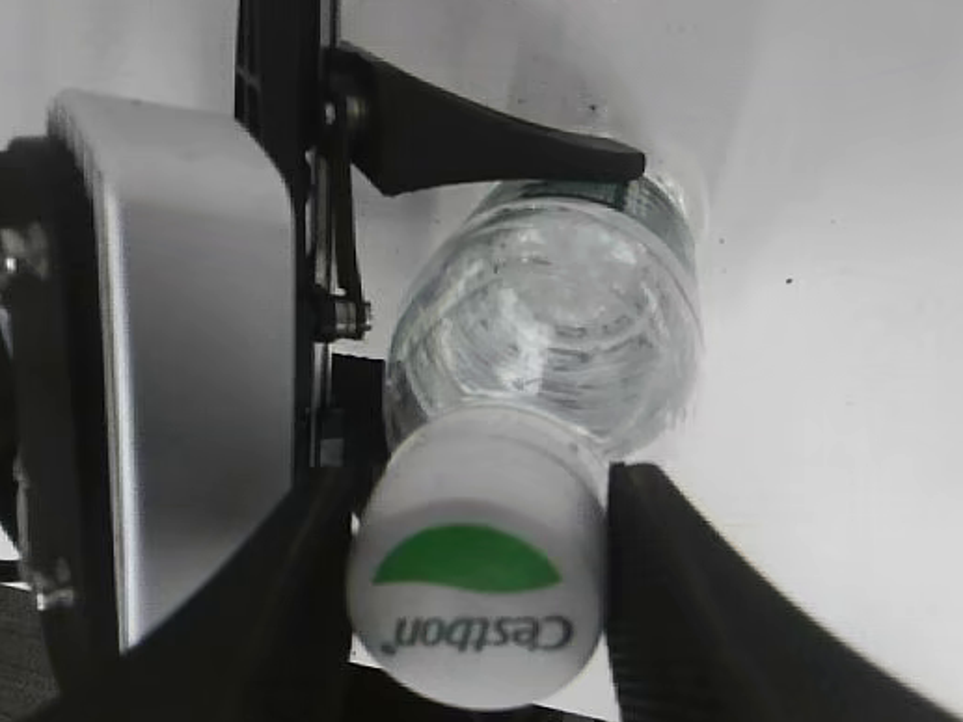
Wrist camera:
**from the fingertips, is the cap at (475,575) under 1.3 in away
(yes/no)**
Yes

